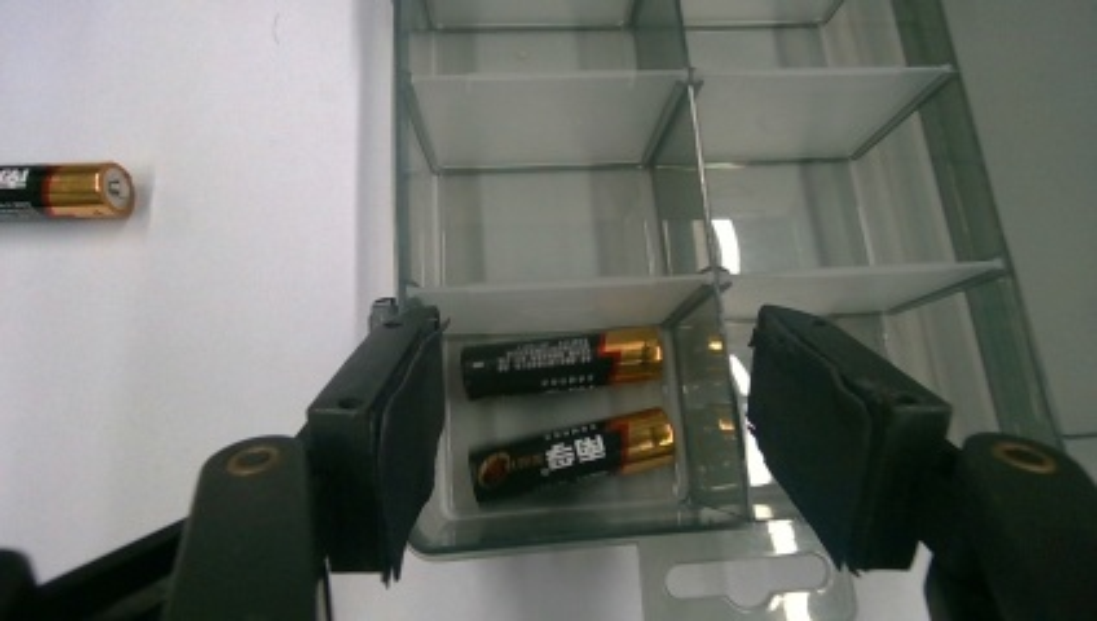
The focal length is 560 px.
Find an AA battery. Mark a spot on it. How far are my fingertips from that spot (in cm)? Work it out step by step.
Where the fingertips would meet: pixel (592, 343), depth ~ 11.2 cm
AA battery: pixel (596, 358), depth ~ 13.8 cm
Forward = object depth - fingertip depth = 13.8 - 11.2 = 2.6 cm
Right of the fingertips ~ 0.3 cm
Down from the fingertips ~ 0.5 cm
Straight-line distance = sqrt(forward**2 + right**2 + down**2) = sqrt(2.6**2 + 0.3**2 + 0.5**2) = 2.7 cm
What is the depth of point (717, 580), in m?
0.107
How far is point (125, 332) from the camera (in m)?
0.148
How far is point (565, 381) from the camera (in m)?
0.139
